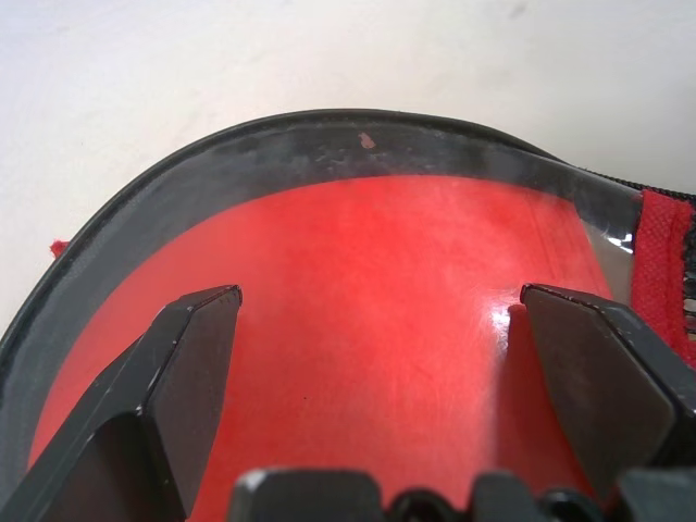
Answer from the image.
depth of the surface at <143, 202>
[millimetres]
Around 134 millimetres.
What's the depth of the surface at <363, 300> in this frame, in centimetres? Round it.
Around 12 centimetres.
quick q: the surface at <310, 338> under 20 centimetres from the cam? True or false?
True.
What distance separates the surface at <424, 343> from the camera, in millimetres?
Around 107 millimetres.
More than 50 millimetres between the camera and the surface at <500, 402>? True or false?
True.
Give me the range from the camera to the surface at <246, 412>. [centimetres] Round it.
Around 10 centimetres.
